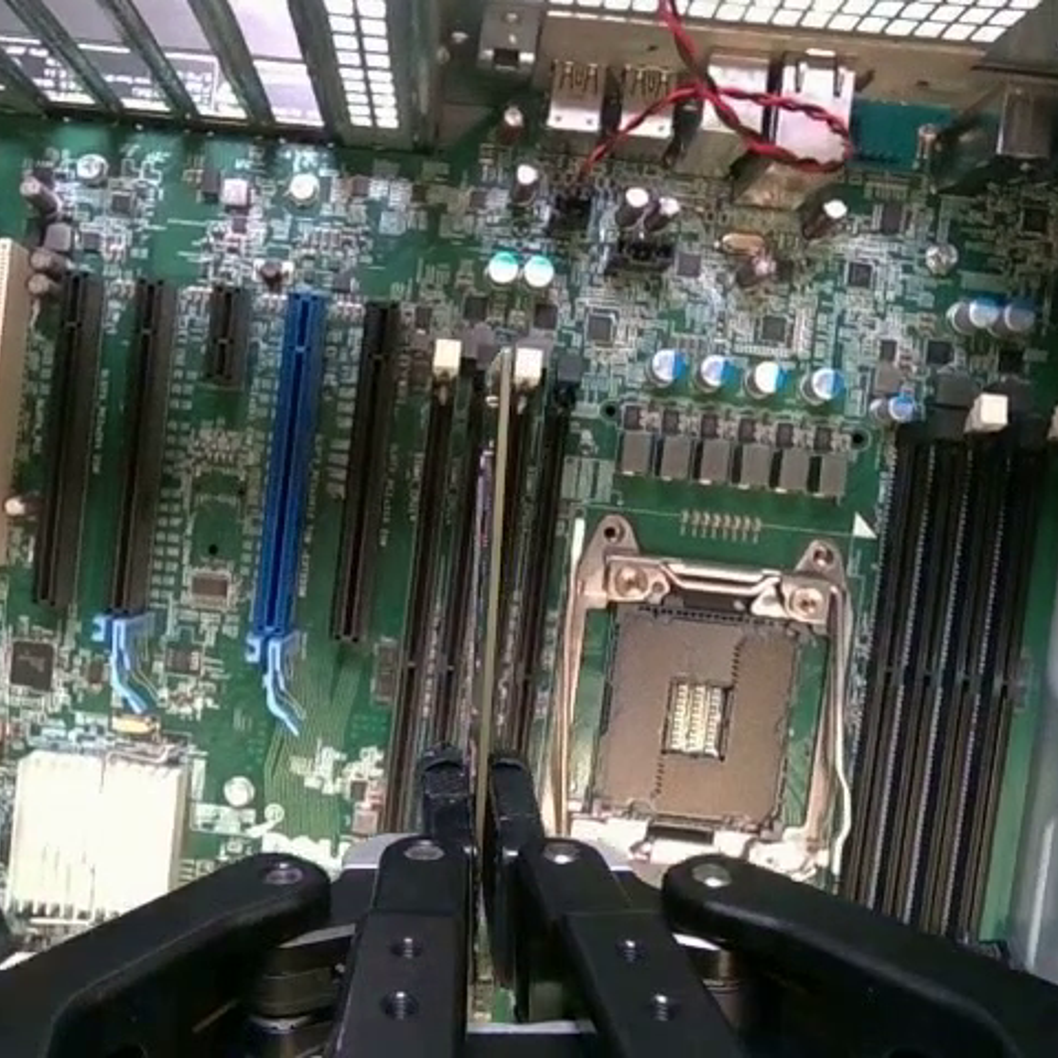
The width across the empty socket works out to 5 centimeters.
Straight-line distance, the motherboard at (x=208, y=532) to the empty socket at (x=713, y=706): 14 centimeters.
